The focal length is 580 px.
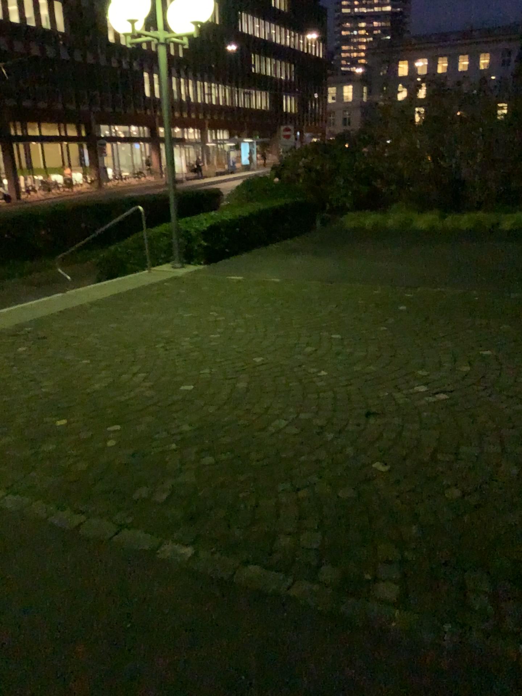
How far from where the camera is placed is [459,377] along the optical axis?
161 inches

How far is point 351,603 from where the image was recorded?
6.80ft

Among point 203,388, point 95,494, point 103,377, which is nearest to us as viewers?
point 95,494

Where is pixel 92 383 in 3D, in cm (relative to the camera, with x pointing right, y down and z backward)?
(-125, 32, -431)

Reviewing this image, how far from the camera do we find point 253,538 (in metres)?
2.45

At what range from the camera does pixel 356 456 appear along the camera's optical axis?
308 cm

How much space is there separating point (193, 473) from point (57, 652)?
1184 mm

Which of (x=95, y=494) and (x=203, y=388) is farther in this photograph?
(x=203, y=388)

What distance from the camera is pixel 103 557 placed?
7.77 feet

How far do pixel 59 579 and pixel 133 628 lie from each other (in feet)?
1.42

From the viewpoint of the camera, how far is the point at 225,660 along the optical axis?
184 cm

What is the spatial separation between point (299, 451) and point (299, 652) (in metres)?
1.36

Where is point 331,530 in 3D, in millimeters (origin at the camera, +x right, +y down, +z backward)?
(308, 814, -2486)

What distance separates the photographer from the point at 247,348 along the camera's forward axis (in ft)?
16.3

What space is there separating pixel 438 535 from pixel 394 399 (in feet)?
4.73

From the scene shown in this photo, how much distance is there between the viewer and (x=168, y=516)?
2.63 m

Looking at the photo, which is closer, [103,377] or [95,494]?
[95,494]

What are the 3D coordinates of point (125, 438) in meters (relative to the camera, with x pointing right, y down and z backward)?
(-0.80, 0.57, -3.42)

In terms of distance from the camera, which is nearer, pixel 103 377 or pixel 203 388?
pixel 203 388

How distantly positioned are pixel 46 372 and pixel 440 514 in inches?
129

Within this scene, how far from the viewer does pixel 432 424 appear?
3412 millimetres

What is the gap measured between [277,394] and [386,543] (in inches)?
66.6

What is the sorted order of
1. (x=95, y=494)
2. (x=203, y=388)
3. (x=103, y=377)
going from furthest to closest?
(x=103, y=377), (x=203, y=388), (x=95, y=494)
